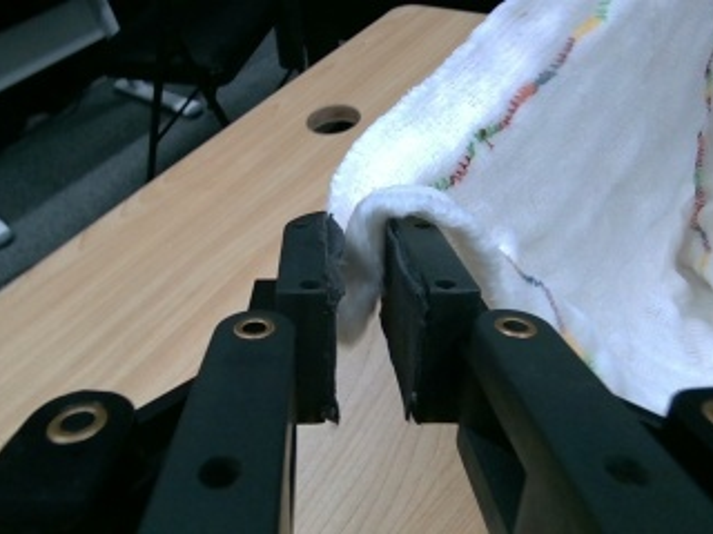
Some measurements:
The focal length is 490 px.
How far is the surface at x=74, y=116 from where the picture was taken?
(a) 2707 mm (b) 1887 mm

b

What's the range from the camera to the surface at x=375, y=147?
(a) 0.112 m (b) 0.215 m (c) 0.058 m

a

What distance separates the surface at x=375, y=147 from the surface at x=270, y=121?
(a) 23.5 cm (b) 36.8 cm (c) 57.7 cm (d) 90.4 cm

b

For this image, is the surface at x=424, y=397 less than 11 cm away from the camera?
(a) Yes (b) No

a

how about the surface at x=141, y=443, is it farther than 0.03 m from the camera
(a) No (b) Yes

b

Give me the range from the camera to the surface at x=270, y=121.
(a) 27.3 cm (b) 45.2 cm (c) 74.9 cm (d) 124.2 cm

b

